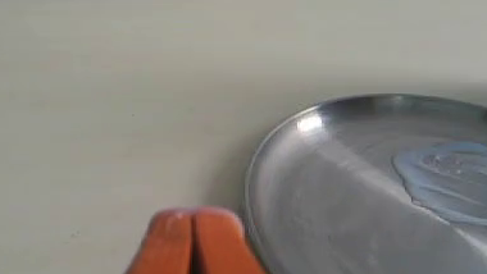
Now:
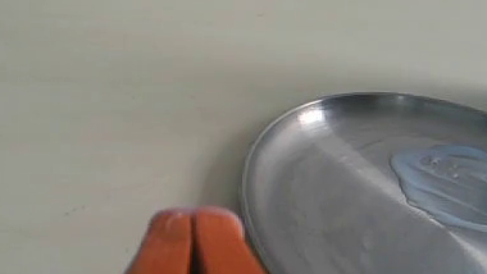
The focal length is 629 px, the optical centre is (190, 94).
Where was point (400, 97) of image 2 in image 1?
[398, 98]
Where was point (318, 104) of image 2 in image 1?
[316, 110]
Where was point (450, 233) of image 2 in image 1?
[456, 230]
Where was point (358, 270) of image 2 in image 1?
[365, 272]
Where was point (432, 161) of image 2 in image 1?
[435, 160]
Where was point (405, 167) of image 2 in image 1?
[407, 166]
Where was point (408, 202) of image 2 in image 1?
[412, 202]
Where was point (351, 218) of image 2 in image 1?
[356, 221]
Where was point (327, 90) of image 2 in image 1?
[324, 95]
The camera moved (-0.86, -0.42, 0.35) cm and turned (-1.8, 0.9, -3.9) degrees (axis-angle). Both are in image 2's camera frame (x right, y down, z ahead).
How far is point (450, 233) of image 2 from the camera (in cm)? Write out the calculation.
Same point in image 1: (456, 230)
Lens distortion: small
Without the rotation = (456, 230) rotated by (1.8, -0.9, 3.9) degrees = (434, 226)
Disparity in x = 434 - 450 = -16 px
Pixels from centre = 434 - 190 = 244 px
Depth = (focal length * move right - pixels from centre * move ahead) / disparity = (629 * (-0.86) - 244 * 0.35) / (-16) = (-540.94 - 85.4) / (-16) = -626.34 / (-16) = 39.1 cm
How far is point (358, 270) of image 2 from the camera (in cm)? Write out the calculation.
Same point in image 1: (365, 272)
Lens distortion: small
Without the rotation = (365, 272) rotated by (1.8, -0.9, 3.9) degrees = (341, 261)
Disparity in x = 341 - 358 = -17 px
Pixels from centre = 341 - 190 = 151 px
Depth = (focal length * move right - pixels from centre * move ahead) / disparity = (629 * (-0.86) - 151 * 0.35) / (-17) = (-540.94 - 52.85) / (-17) = -593.79 / (-17) = 34.9 cm
